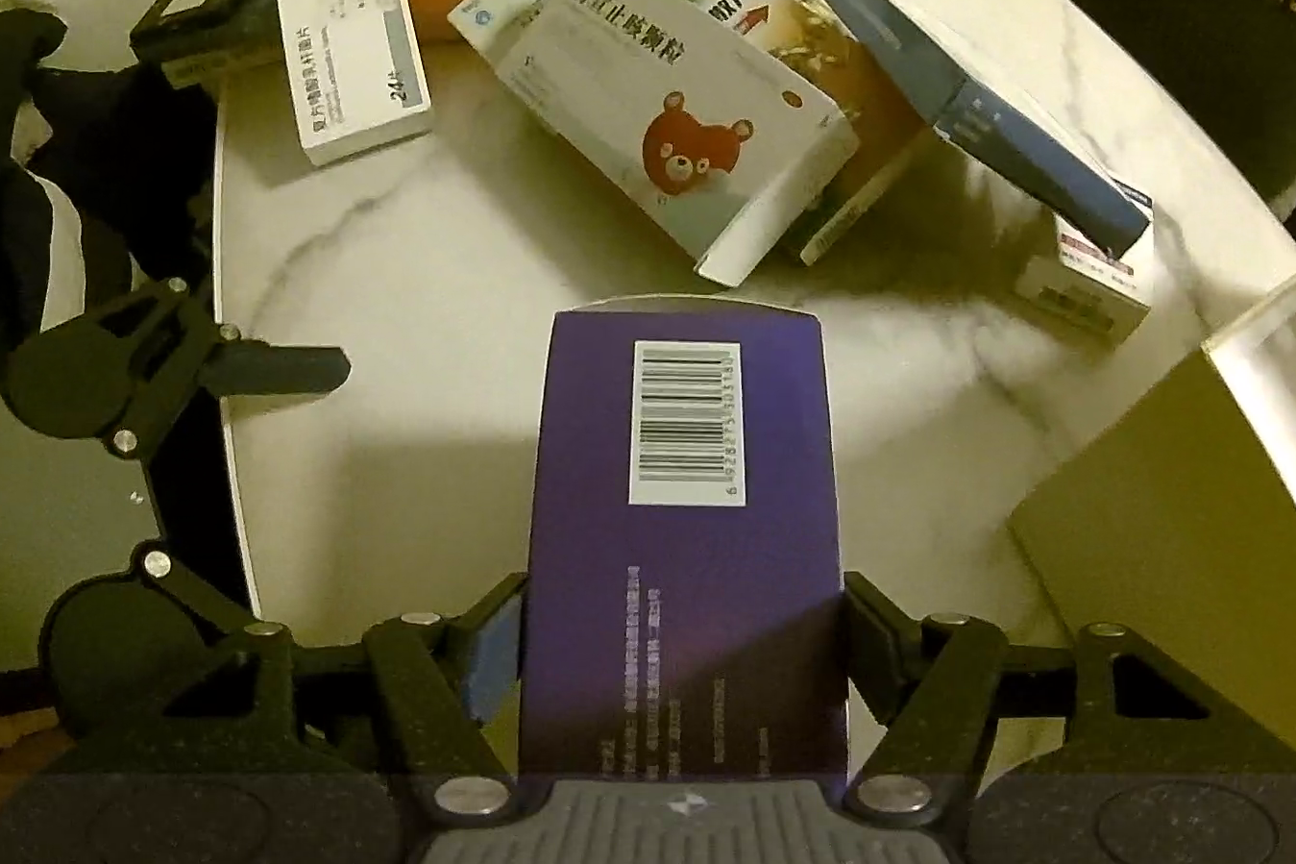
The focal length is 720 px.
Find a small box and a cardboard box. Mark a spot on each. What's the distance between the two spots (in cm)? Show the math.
Small box: at (350, 39), depth ≈ 26.2 cm
Cardboard box: at (686, 581), depth ≈ 11.6 cm
Offset in the image plane ≈ 24.1 cm
Depth offset = 26.2 - 11.6 = 14.6 cm
Distance = sqrt(offset in the image plane^2 + depth offset^2) = sqrt(24.1^2 + 14.6^2) = 28.2 cm
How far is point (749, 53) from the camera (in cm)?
22.7
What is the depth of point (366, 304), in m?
0.260
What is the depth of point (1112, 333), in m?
0.269
